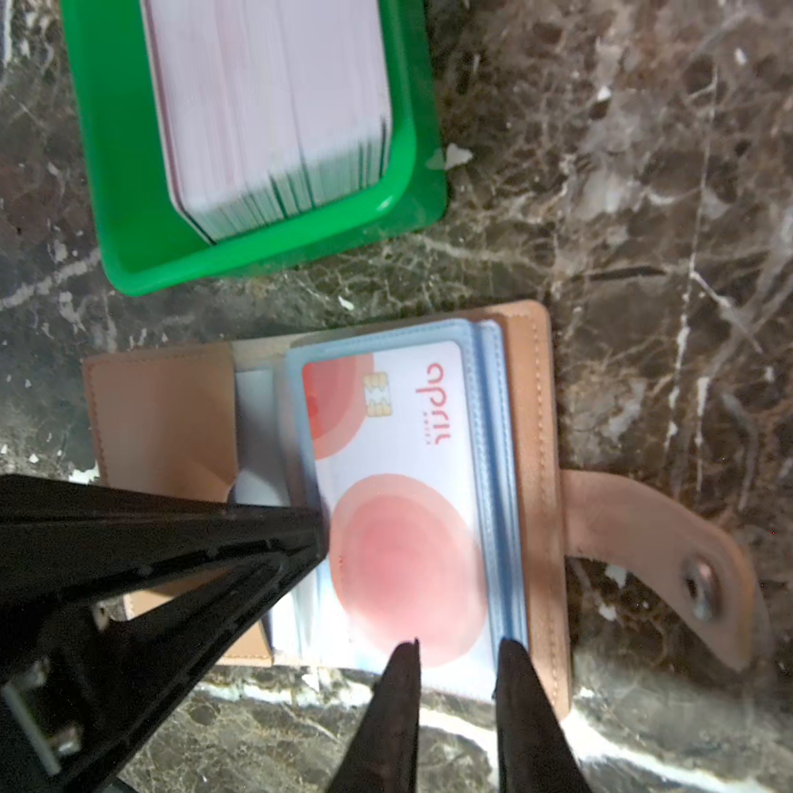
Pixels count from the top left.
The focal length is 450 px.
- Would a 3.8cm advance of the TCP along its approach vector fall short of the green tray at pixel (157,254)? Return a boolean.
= true
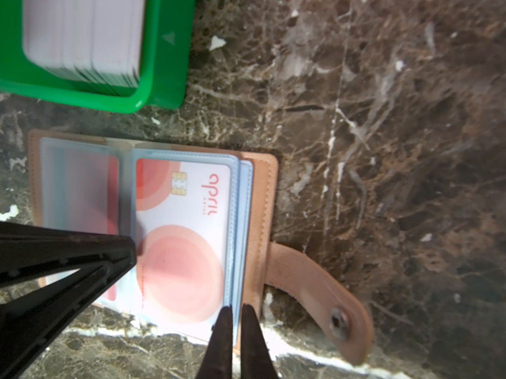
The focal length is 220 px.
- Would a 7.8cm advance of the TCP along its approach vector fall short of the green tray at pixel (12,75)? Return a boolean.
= false
